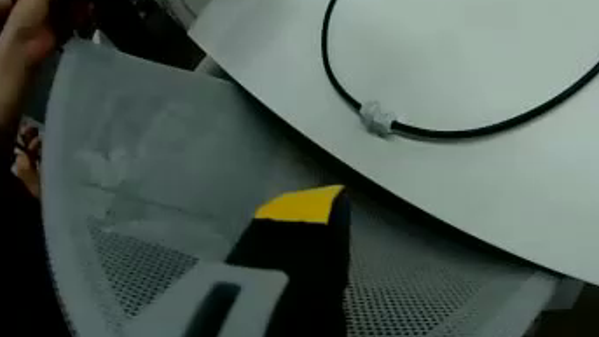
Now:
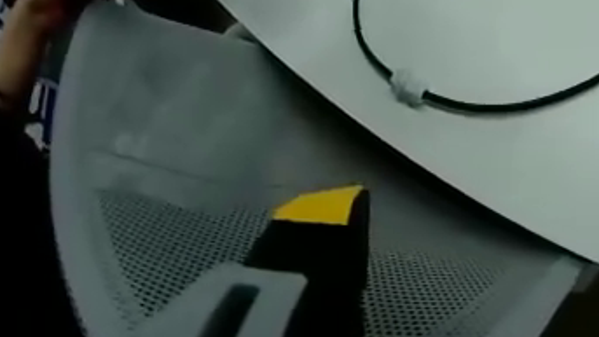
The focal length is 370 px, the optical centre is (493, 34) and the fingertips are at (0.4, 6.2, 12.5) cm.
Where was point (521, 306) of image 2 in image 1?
[495, 321]
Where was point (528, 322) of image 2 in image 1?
[503, 335]
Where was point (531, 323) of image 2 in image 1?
out of view
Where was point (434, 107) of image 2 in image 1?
[403, 136]
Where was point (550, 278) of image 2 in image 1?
[524, 295]
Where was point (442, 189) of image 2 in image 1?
[416, 216]
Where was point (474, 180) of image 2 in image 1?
[447, 205]
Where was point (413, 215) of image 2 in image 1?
[387, 242]
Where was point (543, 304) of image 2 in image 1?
[518, 319]
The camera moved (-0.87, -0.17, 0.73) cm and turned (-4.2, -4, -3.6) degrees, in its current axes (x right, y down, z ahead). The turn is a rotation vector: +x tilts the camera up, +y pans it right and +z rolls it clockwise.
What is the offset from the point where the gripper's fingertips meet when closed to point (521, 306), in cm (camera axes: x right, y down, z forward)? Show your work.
In image 1: (495, 321)
Lens distortion: too large to triangulate
Depth: about 14.9 cm
Right of the camera: about 1.4 cm
Down from the camera: about 13.7 cm
Offset = (right, down, depth) - fingertips = (1.4, 13.7, 14.9) - (0.4, 6.2, 12.5) = (1.0, 7.5, 2.4) cm
Between the fingers? no
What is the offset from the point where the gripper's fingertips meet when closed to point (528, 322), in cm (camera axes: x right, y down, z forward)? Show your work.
In image 1: (503, 335)
Lens distortion: too large to triangulate
Depth: about 13.5 cm
Right of the camera: about 1.7 cm
Down from the camera: about 13.6 cm
Offset = (right, down, depth) - fingertips = (1.7, 13.6, 13.5) - (0.4, 6.2, 12.5) = (1.3, 7.4, 1.0) cm
Between the fingers? no
